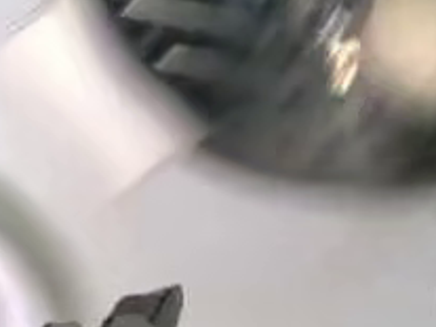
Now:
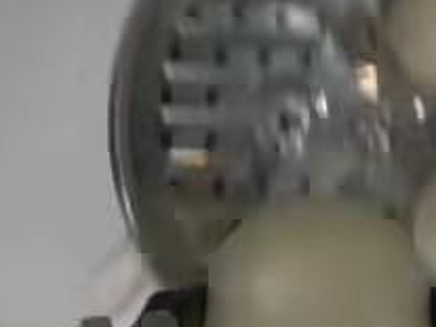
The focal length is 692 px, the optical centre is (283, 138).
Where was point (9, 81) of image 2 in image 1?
out of view
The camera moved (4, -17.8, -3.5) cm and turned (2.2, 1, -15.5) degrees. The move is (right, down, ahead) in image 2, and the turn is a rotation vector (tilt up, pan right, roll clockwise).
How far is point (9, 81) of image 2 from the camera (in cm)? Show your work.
Same point in image 1: out of view, so can't triangulate
Depth: about 47.7 cm
